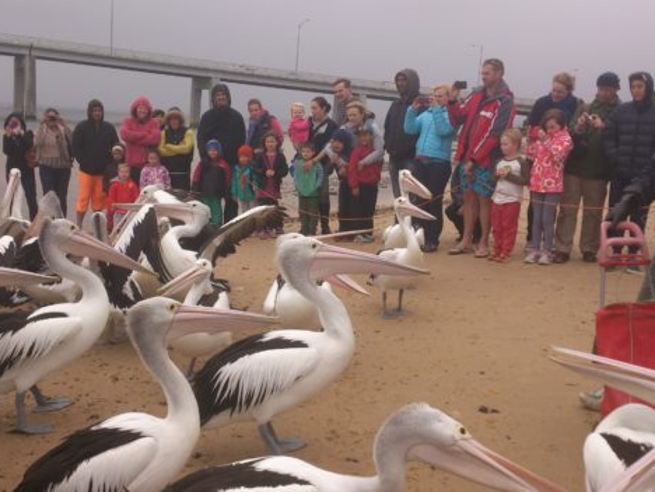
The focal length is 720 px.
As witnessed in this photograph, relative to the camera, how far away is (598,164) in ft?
22.7

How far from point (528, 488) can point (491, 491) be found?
1.01m

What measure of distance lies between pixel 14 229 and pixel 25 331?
105 inches

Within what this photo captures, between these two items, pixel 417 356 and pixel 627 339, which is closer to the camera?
pixel 627 339

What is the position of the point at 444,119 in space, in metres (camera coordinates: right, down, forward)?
(1.22, -1.31, 7.51)

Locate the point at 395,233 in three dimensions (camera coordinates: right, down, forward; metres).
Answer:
(0.63, -0.12, 6.73)

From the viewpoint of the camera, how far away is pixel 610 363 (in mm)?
2463

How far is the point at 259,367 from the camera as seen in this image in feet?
10.3

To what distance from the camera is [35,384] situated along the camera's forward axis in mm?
3812

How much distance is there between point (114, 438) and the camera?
2486mm

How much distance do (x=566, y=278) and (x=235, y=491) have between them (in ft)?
16.9

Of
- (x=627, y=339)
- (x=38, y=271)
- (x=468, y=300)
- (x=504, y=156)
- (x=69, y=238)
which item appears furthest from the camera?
(x=504, y=156)

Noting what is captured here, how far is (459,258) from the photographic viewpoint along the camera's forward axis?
7.58 m

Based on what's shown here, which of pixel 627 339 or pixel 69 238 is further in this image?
pixel 69 238

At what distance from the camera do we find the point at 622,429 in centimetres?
261

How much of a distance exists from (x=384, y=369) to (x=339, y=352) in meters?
1.15

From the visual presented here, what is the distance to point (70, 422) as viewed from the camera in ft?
11.9

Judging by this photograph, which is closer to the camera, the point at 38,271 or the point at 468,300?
the point at 38,271

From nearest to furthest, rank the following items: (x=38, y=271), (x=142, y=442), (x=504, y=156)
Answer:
(x=142, y=442) → (x=38, y=271) → (x=504, y=156)

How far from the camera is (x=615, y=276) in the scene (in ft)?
21.9

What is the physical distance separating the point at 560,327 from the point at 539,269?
187 centimetres

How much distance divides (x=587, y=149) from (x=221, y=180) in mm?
4017

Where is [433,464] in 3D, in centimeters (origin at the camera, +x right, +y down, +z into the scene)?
(32, 66, 218)
